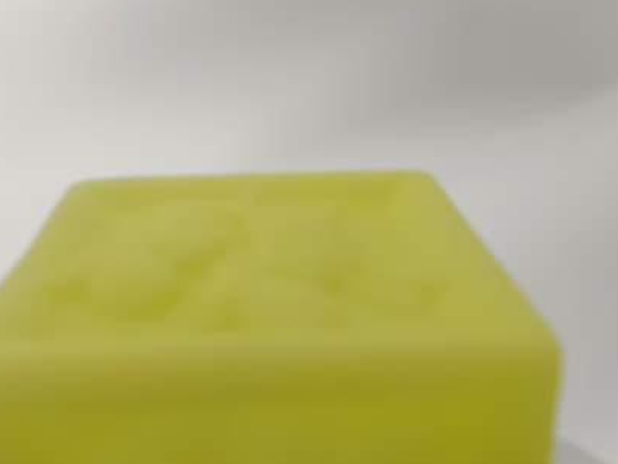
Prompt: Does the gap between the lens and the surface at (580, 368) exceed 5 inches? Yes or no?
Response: yes

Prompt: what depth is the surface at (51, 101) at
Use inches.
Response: Depth: 9.7 inches.

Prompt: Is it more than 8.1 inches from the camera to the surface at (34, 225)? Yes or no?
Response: yes

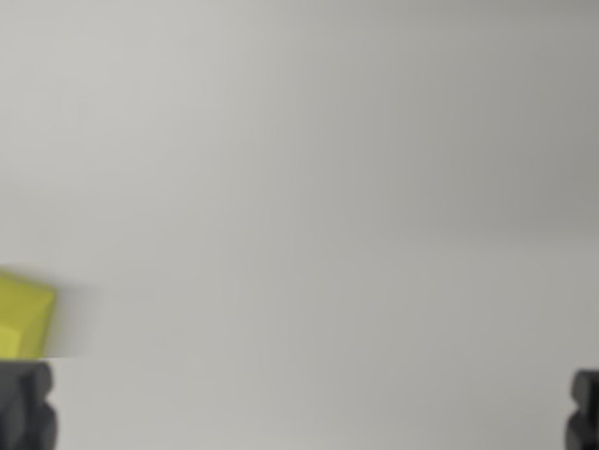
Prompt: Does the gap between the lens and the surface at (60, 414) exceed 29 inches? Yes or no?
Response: no

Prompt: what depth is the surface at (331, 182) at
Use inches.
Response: Depth: 16.2 inches.

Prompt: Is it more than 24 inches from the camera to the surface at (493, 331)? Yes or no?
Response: no

